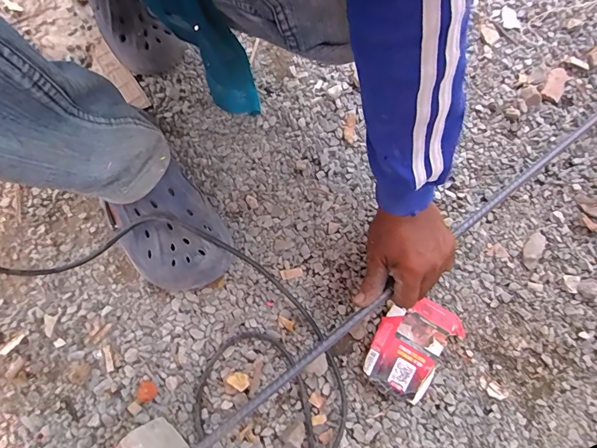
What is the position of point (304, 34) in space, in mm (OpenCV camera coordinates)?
(6, -152, 319)

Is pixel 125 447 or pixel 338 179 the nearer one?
pixel 125 447

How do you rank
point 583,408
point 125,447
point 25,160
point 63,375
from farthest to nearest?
point 63,375
point 583,408
point 125,447
point 25,160

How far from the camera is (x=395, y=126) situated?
1.025 ft

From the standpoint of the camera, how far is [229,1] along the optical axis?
36.4 cm

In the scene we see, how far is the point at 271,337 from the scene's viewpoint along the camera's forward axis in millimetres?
466

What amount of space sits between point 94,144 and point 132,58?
0.203 m

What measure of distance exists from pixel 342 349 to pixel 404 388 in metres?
0.080

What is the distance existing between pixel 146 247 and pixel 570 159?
0.538 metres

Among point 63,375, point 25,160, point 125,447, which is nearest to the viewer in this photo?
point 25,160

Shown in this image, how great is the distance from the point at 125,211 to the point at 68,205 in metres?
0.114

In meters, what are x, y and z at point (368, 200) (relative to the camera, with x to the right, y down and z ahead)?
(0.089, -0.030, 0.494)

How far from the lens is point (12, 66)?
0.270 m

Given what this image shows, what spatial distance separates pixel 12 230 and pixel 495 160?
2.023 feet

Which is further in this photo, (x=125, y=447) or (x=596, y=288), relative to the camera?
(x=596, y=288)

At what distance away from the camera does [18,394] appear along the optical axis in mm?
473

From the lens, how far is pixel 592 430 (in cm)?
41.3

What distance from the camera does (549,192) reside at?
486mm

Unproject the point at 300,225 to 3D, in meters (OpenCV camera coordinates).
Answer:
(0.004, 0.002, 0.497)

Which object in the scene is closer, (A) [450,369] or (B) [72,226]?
(A) [450,369]

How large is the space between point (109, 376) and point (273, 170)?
1.006 ft

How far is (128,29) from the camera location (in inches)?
20.37

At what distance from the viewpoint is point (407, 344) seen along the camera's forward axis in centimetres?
44.3
